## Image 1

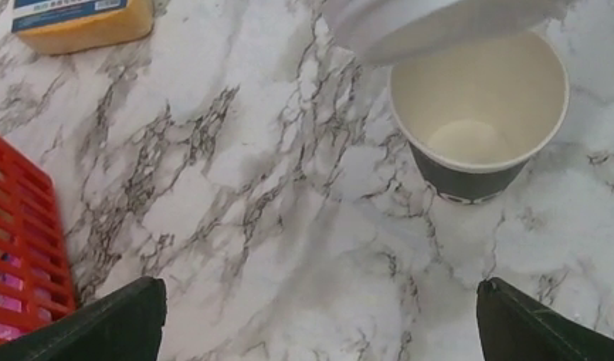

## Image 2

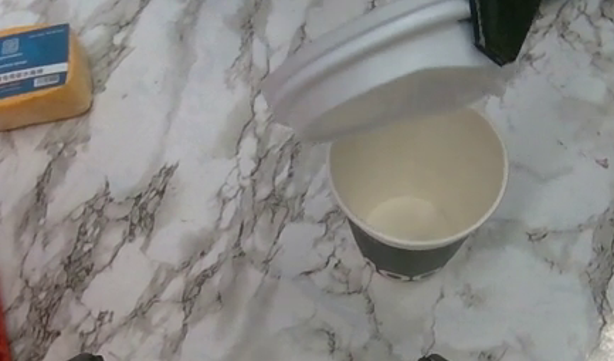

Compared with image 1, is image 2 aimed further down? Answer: No.
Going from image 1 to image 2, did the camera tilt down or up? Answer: Up.
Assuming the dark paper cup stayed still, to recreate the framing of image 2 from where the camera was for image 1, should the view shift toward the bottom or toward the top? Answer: Toward the top.
